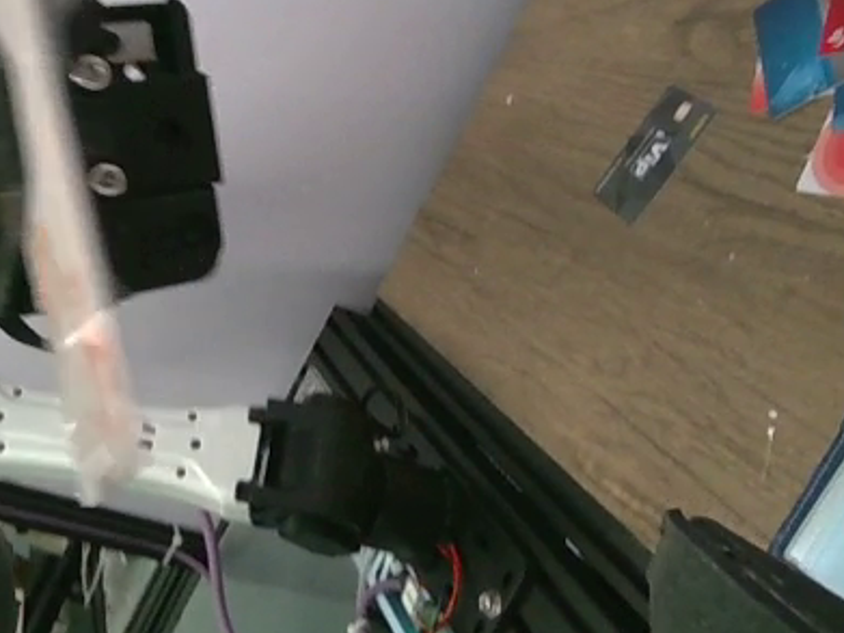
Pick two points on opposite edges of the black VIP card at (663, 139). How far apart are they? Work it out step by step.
Physical size ≈ 8.4 cm
Endpoints: (611, 207), (695, 98)
Size in pixels = √((695 - 611)² + (207 - 98)²) = 138 px
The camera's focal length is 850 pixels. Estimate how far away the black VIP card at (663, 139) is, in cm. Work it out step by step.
Depth = focal length × physical size / size in pixels = 850 × 8.4 / 138 = 51.7 cm
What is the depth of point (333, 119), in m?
0.796
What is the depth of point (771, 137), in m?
0.456
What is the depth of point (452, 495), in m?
0.552
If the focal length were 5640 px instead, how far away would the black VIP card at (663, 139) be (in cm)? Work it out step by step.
Depth = focal length × physical size / size in pixels = 5640 × 8.4 / 138 = 343.3 cm
